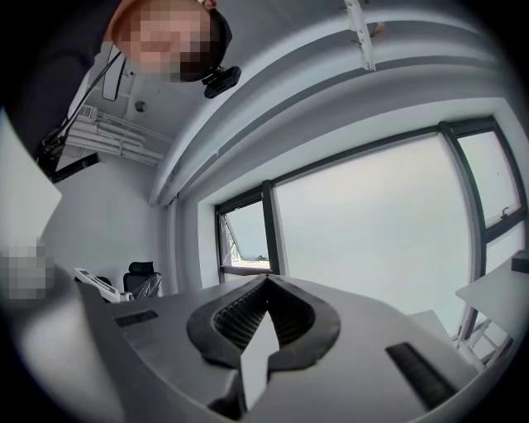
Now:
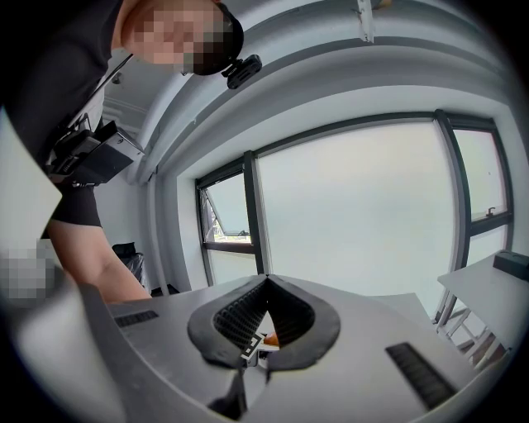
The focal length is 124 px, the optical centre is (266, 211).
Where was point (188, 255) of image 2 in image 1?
[206, 278]
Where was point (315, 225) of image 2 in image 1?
[333, 250]
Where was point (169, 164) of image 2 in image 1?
[190, 190]
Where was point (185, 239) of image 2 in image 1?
[203, 262]
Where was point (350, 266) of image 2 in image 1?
[370, 288]
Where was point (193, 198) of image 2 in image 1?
[212, 223]
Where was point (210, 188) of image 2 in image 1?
[229, 214]
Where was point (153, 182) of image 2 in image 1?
[174, 206]
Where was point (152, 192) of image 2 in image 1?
[173, 215]
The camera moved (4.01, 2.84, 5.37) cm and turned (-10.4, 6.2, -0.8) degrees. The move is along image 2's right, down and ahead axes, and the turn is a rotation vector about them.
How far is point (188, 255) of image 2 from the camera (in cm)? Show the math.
Same point in image 1: (206, 278)
Lens distortion: too large to triangulate
Estimated depth ≈ 128.4 cm
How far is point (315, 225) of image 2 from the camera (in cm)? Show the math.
Same point in image 1: (333, 250)
Lens distortion: too large to triangulate
Estimated depth ≈ 88.3 cm
